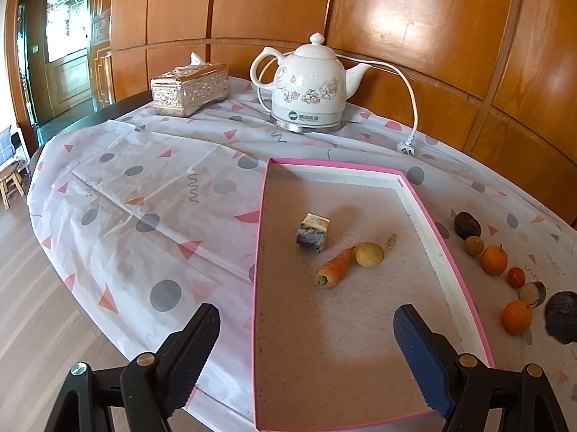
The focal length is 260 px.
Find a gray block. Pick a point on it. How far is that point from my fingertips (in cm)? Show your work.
Where the fingertips would meet: at (305, 303), depth ≈ 13.1 cm
Gray block: at (313, 231), depth ≈ 23.3 cm
Forward = object depth − fingertip depth = 23.3 − 13.1 = 10.2 cm
Right of the fingertips ≈ 0.7 cm
Down from the fingertips ≈ -3.8 cm
Total distance = √(forward² + right² + down²) = √(10.2² + 0.7² + (-3.8)²) = 10.9 cm
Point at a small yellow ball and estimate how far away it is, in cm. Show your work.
Location: (369, 255)
Edge pixels: (354, 255), (384, 255)
Size in pixels = 384 − 354 = 30 px
Real size ≈ 2.8 cm
Distance from the camera = focal length × real size ÷ size in pixels = 260 × 2.8 ÷ 30 = 24.3 cm
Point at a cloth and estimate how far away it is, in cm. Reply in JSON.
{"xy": [140, 195], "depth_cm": 28.7}
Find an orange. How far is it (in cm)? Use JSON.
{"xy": [516, 317], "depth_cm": 20.2}
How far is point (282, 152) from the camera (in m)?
0.390
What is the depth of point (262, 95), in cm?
53.6
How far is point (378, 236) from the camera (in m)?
0.284
